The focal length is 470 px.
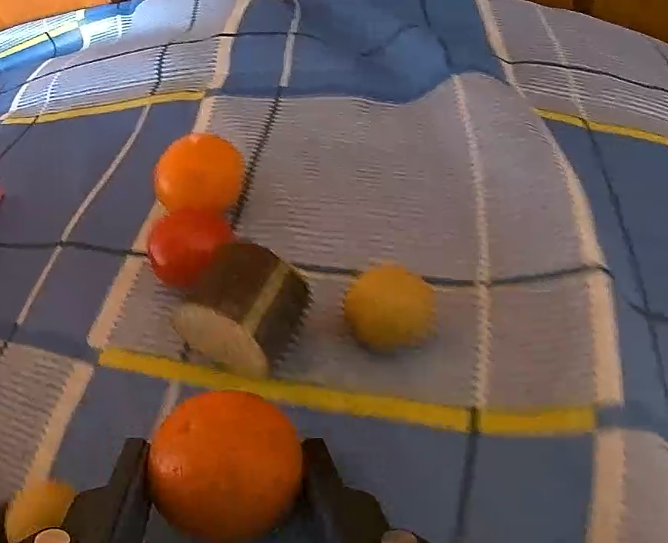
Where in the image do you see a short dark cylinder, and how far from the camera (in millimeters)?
[246, 311], 121 millimeters

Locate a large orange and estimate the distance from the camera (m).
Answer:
(224,465), 0.092 m

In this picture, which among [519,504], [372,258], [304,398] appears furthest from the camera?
[372,258]

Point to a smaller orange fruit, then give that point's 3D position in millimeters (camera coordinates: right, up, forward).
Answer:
[197,171], at (-49, 38, 169)

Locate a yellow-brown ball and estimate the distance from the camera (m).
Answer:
[390,308], 0.134 m

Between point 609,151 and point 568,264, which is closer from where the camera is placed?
point 568,264

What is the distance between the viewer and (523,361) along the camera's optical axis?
0.135 metres

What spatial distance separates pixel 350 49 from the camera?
25.1 cm

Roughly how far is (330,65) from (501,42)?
0.106 m

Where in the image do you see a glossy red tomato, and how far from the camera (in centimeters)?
[190, 246], 15.3 centimeters

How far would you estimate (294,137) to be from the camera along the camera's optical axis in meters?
0.212

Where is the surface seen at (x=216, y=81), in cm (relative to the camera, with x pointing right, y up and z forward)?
(-6.0, 10.7, 24.3)

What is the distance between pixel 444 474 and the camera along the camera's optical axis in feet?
0.391

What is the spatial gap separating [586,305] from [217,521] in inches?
4.74

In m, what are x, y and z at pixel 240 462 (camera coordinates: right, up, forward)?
(-0.019, -0.041, 0.093)

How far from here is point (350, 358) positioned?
0.471 feet

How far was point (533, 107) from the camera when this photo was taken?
0.215 m

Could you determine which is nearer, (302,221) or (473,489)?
(473,489)

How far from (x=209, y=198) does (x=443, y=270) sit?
0.088 m

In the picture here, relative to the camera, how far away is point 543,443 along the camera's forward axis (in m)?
0.118

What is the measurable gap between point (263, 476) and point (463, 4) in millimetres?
299

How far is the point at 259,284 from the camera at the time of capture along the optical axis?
4.95 inches
